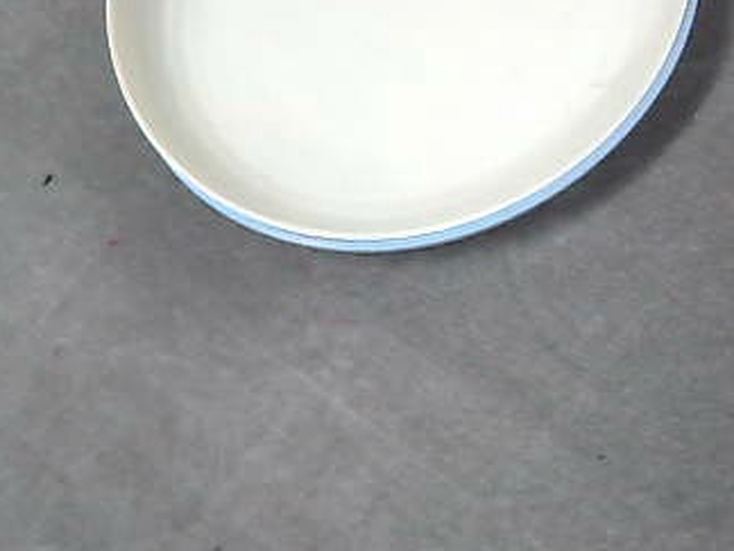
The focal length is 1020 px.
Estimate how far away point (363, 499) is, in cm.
33.5
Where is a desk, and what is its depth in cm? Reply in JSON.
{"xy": [501, 490], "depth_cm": 32.2}
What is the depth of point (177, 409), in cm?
36.4
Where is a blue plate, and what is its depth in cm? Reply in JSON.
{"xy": [438, 239], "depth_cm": 33.6}
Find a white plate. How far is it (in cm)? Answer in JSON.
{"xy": [399, 23], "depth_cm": 37.7}
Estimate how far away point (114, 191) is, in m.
0.400
